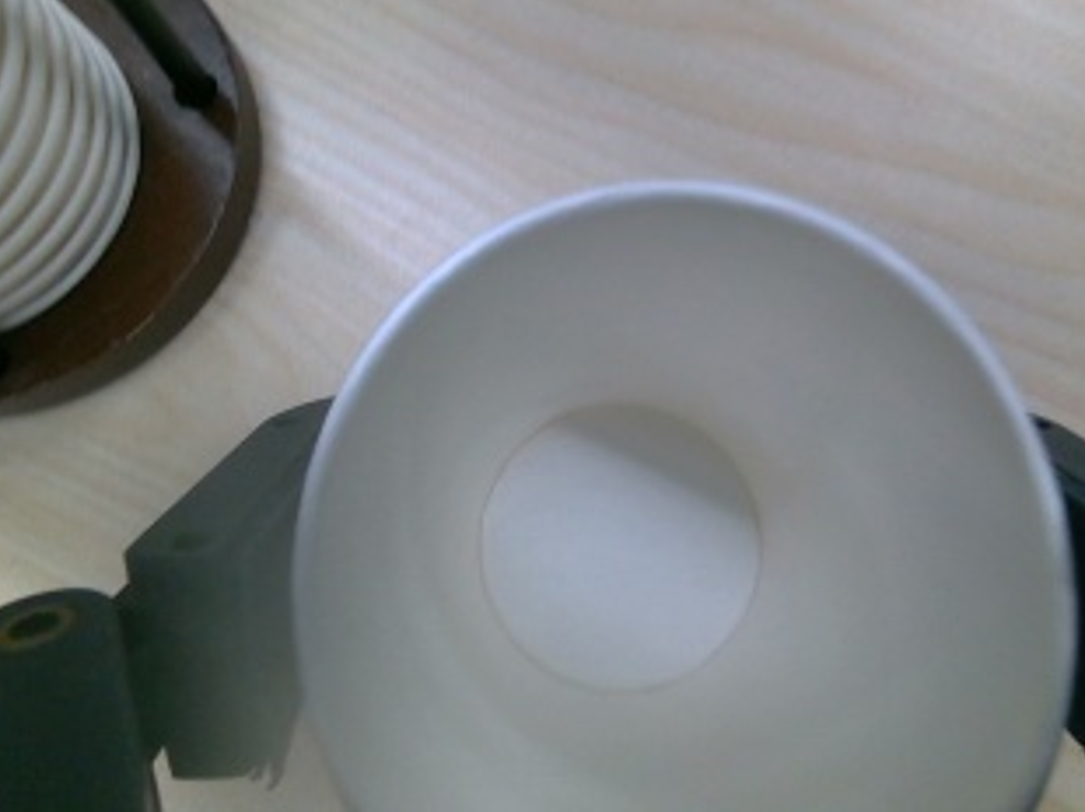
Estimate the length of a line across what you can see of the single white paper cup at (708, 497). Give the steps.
True span: about 7.4 cm
Edge pixels: (306, 497), (1058, 497)
Span in pixels = 1058 - 306 = 752 px
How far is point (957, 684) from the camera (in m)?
0.080
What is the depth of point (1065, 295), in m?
0.157
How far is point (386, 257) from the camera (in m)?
0.155
